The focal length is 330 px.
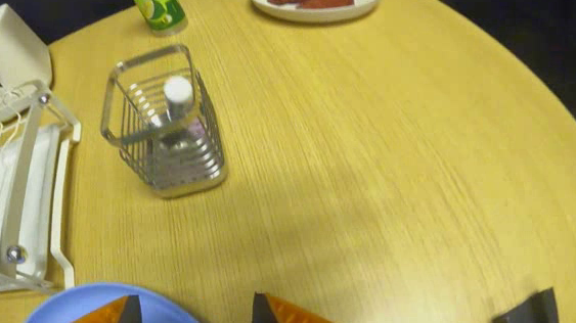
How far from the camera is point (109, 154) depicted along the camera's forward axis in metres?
0.31

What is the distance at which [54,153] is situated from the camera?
296 mm

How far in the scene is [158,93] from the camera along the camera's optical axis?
28.2cm

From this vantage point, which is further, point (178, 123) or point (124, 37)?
point (124, 37)

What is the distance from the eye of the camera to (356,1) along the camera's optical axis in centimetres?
41.5

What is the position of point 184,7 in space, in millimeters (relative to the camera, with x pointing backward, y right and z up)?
(-501, -159, 307)

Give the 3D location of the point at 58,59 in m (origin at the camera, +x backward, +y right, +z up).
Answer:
(-0.471, -0.394, 0.219)

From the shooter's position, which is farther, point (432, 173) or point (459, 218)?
point (432, 173)

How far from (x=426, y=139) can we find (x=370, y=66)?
11.3 cm

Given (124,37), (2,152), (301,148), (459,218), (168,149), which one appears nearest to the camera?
(459,218)

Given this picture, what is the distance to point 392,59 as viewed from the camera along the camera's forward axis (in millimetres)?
335

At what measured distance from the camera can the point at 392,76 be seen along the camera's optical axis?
0.32 meters

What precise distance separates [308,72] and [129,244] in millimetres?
259

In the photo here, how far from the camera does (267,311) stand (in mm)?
127

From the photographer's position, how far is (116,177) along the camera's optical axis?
291mm

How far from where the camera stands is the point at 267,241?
23.5cm

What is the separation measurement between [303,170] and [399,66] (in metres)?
0.17

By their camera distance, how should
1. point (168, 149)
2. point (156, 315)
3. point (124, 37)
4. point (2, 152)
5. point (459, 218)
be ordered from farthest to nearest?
point (124, 37)
point (2, 152)
point (168, 149)
point (459, 218)
point (156, 315)

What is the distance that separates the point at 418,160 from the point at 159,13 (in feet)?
1.28

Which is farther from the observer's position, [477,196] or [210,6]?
[210,6]

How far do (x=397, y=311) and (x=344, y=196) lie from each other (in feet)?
0.34

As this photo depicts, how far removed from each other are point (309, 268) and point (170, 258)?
10.6cm

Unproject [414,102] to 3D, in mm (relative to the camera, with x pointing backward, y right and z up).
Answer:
(-294, 121, 61)
